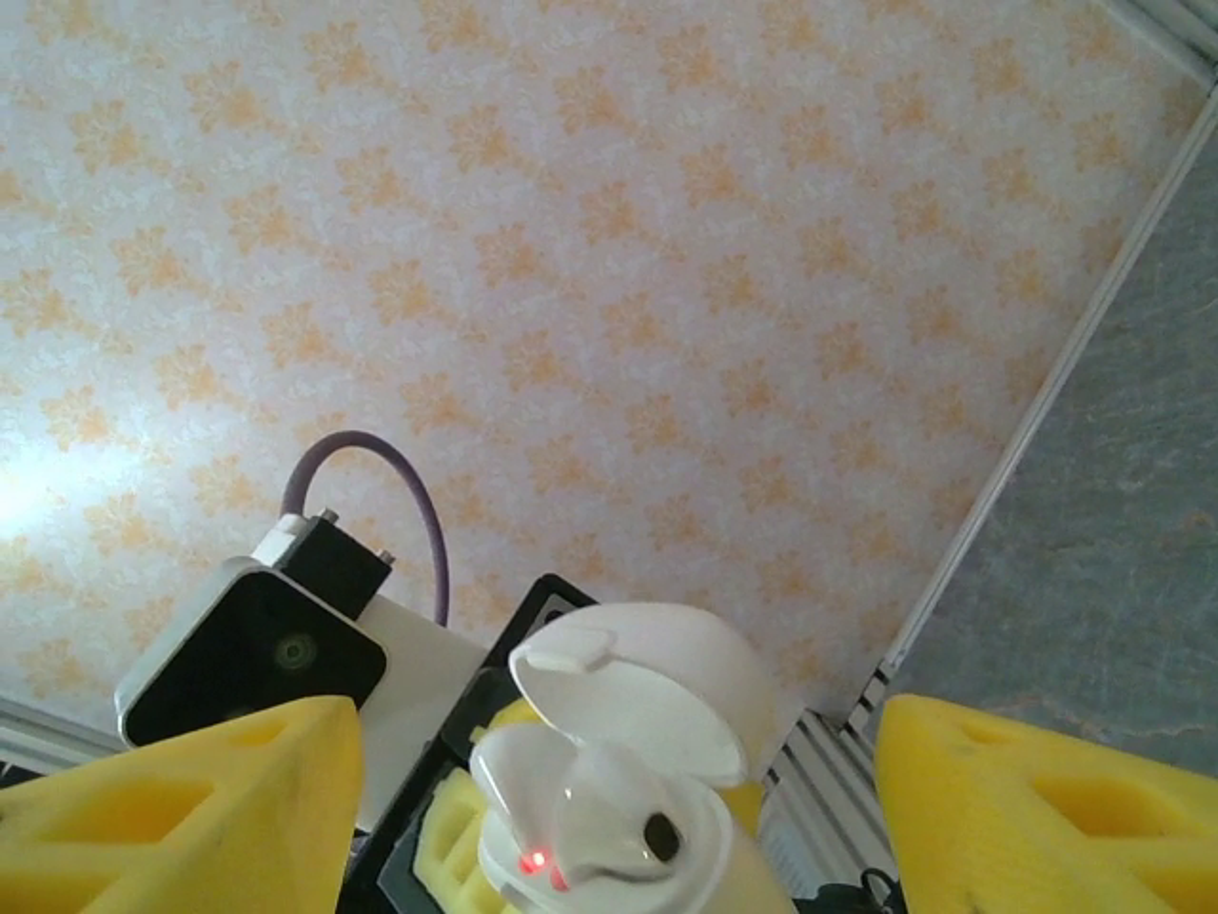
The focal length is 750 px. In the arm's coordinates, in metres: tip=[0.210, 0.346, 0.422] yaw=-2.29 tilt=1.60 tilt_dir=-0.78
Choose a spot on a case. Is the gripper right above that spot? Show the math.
Case: at (628, 867)
Spot straight below the gripper: (664, 751)
Gap right in the picture ≈ -0.012 m
Gap up in the picture ≈ -0.008 m
Picture right, in the arm's axes = (cos(yaw), sin(yaw)) = (cos(-2.29), sin(-2.29)) = (-0.659, -0.752)
Picture up, in the arm's axes = (-sin(yaw), cos(yaw)) = (0.752, -0.659)
Move = gap right * picture right + gap up * picture up = -0.012 * (-0.659, -0.752) + (-0.008) * (0.752, -0.659) = (0.002, 0.014) m
Goal = tip + move = (0.210, 0.346) + (0.002, 0.014) = (0.212, 0.360) m
Length of the move = sqrt(0.002^2 + 0.014^2) = 0.014 m
Lined up (within 0.02 m)? 0.014 < 0.02, so yes
